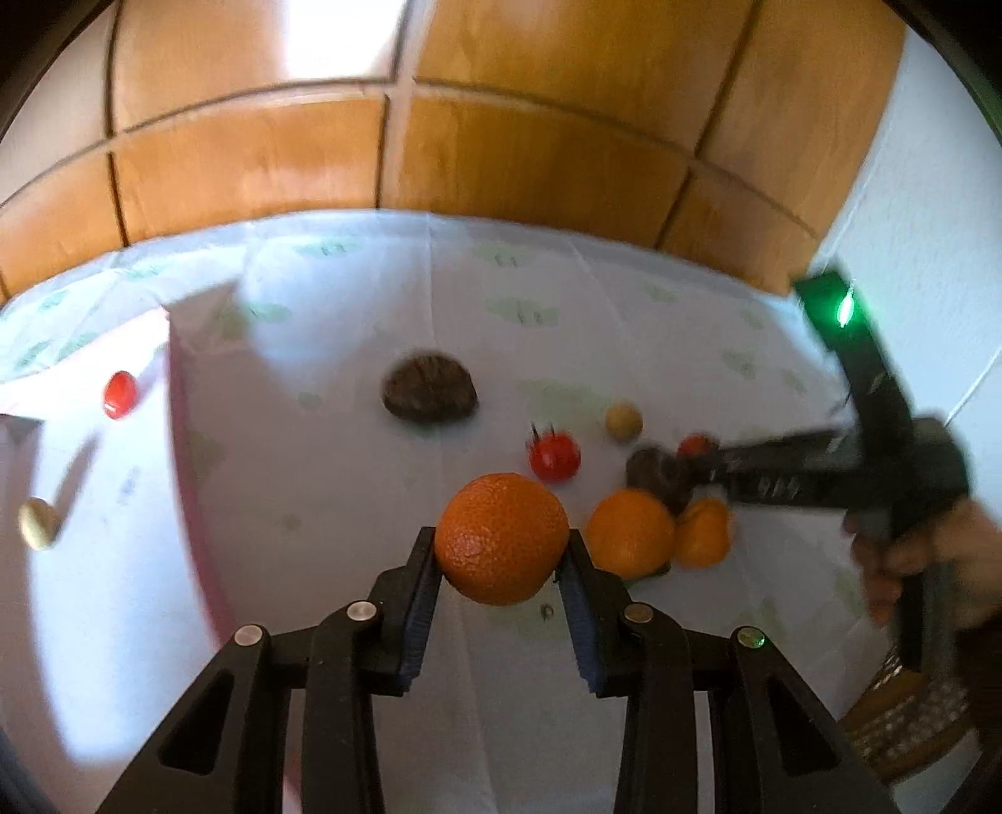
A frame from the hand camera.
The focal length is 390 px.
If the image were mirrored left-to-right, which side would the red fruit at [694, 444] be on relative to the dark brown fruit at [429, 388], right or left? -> left
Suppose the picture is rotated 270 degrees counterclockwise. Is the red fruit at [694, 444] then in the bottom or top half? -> bottom
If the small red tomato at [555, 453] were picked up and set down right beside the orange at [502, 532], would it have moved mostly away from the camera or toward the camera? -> toward the camera
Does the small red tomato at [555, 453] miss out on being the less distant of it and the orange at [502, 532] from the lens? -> yes
